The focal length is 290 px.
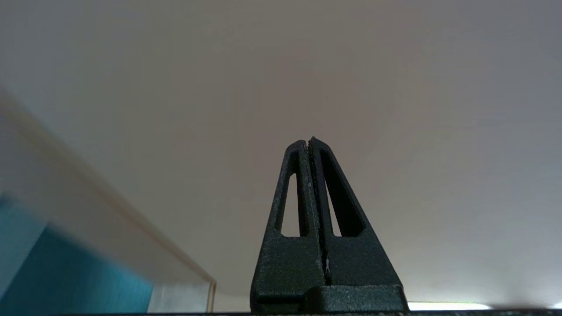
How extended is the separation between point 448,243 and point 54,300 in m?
1.470

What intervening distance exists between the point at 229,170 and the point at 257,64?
0.189 meters

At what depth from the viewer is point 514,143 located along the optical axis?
35.7 centimetres

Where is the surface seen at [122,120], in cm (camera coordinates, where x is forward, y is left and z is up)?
(38.8, 21.8, 5.4)

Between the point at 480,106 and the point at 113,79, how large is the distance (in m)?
0.427

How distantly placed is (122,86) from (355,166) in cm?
32.2

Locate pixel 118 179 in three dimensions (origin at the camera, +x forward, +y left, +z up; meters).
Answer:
(0.495, 0.285, -0.034)

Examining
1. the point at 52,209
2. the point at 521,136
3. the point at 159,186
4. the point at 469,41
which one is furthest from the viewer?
the point at 52,209

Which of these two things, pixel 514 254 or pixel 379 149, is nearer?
pixel 379 149

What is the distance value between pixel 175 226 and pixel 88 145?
0.801 feet

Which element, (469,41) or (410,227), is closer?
(469,41)

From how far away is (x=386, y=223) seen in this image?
51.5cm

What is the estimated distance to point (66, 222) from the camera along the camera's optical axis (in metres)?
0.672

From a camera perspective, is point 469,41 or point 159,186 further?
point 159,186

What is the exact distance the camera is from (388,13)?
0.259 m

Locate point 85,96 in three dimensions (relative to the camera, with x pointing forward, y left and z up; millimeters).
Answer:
(363, 251, 81)

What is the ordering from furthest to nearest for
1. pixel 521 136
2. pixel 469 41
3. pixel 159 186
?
1. pixel 159 186
2. pixel 521 136
3. pixel 469 41

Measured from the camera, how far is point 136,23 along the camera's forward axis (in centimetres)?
28.6

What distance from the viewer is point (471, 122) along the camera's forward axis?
33.9 cm

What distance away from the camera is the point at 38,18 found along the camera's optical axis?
0.292 m

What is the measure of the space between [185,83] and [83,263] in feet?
4.232

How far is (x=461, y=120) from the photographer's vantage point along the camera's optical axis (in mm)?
338

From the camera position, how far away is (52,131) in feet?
1.374
